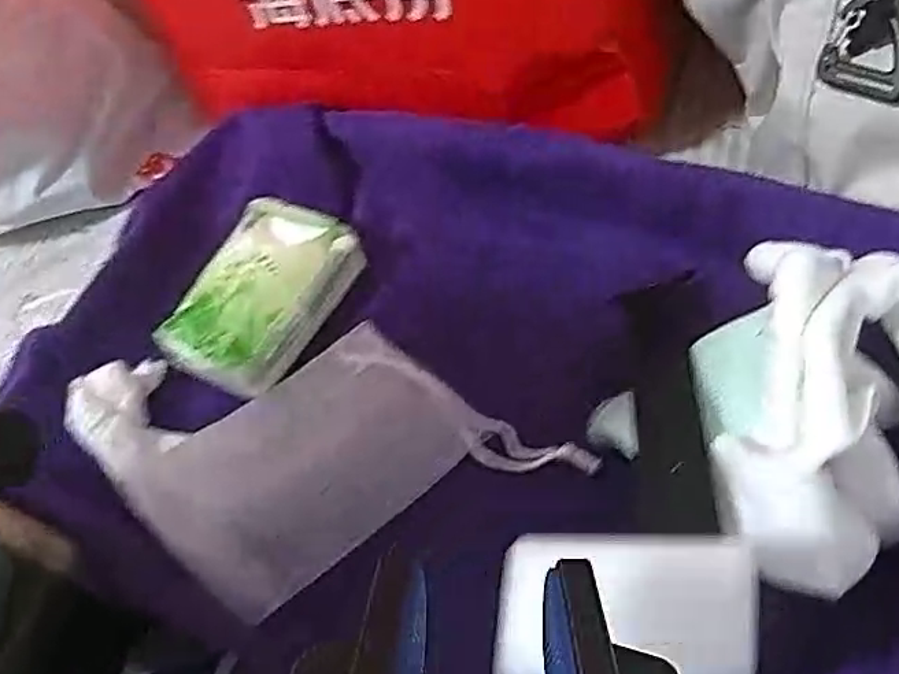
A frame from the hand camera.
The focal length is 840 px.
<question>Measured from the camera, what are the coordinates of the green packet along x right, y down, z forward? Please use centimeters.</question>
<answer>(-7.4, -4.0, 30.9)</answer>
